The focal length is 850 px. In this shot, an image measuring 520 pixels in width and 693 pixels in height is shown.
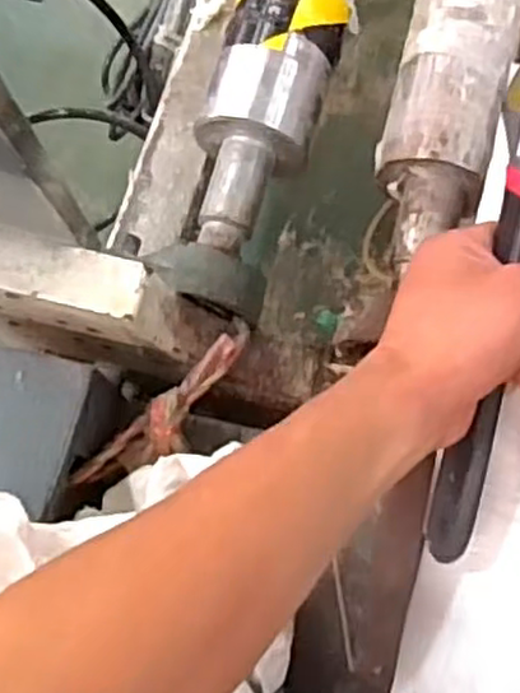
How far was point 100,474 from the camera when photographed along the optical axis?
0.45 m

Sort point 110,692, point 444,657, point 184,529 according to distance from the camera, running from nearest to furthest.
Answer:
point 110,692 < point 184,529 < point 444,657

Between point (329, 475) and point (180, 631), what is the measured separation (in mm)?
73

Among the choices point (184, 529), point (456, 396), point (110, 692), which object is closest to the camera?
point (110, 692)

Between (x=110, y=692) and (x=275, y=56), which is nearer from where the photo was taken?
(x=110, y=692)

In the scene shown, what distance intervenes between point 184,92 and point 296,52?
0.11m

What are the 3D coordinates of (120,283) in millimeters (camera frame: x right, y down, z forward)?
(-68, -32, 424)

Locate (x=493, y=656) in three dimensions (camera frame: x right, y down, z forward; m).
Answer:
(0.104, 0.136, 0.387)

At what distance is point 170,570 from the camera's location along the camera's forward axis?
290mm

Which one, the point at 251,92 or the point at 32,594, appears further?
the point at 251,92

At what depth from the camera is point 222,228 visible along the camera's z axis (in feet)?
1.61

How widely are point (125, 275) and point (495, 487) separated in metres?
0.20

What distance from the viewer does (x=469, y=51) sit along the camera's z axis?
1.580 feet

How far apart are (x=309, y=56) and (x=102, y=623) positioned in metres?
0.35

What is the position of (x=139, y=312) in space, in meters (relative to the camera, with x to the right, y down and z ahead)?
(-0.060, -0.017, 0.431)

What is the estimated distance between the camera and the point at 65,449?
41.8 cm

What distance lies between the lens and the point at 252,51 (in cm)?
50.7

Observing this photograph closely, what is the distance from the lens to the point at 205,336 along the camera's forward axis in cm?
47.7

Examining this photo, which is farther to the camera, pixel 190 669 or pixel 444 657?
pixel 444 657

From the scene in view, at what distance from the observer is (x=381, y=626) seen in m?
0.40

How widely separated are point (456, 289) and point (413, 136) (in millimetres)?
157

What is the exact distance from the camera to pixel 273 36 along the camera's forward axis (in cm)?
50.0

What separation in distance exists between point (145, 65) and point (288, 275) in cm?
81.5
